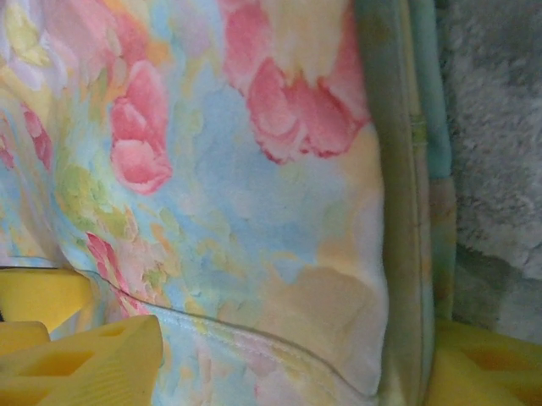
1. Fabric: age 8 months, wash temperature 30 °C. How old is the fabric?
The fabric is 8 months old.
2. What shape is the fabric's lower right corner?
It is a roughly right-angled, slightly rounded corner.
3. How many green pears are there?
There are no green pears in view.
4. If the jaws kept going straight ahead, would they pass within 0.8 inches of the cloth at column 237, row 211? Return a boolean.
False
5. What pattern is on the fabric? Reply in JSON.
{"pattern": "floral"}
